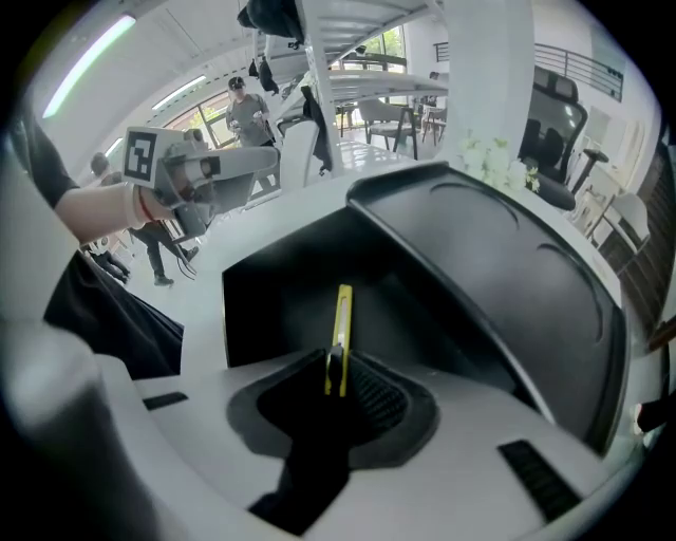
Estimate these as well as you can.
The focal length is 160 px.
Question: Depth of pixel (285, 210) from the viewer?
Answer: 28.0 cm or so.

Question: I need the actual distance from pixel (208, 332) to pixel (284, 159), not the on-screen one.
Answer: About 65.5 cm.

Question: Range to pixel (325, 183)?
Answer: Estimated at 32.8 cm.

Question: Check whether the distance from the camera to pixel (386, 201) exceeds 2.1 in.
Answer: yes

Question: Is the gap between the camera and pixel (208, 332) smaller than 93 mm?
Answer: no

